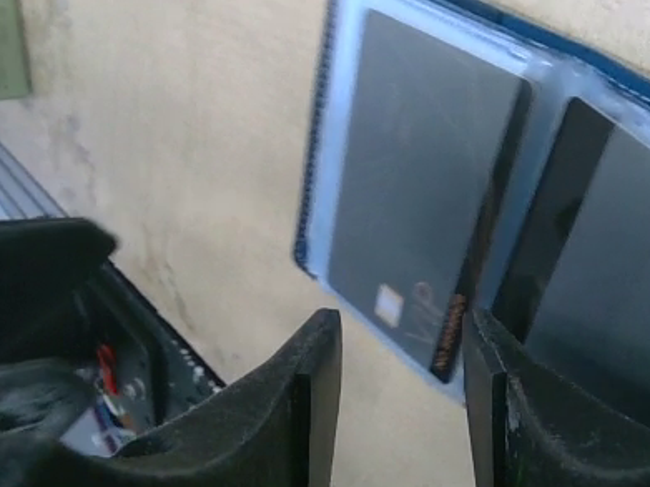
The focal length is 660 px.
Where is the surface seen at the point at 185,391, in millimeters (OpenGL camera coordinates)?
(-76, -82, -371)

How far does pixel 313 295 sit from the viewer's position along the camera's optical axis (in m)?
0.24

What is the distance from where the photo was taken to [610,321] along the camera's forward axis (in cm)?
11.9

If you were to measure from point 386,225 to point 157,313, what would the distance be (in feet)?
0.79

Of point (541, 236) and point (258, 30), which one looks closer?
point (541, 236)

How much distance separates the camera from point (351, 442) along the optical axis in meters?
0.24

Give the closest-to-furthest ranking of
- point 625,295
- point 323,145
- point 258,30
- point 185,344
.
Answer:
point 625,295 < point 323,145 < point 258,30 < point 185,344

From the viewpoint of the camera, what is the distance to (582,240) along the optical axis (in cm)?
12.2

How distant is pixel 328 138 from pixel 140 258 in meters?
0.22

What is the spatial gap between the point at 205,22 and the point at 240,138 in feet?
0.15

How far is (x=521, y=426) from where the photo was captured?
0.08 metres

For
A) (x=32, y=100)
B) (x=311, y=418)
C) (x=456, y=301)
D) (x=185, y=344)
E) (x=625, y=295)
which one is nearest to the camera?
(x=311, y=418)

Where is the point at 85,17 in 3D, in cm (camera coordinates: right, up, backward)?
(-12.1, 11.5, -35.0)

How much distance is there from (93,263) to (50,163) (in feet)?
1.04

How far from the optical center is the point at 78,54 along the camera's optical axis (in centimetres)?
37.2

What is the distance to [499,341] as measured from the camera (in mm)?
115

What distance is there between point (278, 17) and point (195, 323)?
17.7cm

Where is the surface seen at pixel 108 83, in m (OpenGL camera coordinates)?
(-0.108, 0.081, -0.346)

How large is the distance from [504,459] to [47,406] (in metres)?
0.10

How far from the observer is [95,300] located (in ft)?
1.39

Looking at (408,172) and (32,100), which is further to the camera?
(32,100)

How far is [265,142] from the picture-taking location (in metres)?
0.24

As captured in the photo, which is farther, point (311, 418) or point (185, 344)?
point (185, 344)
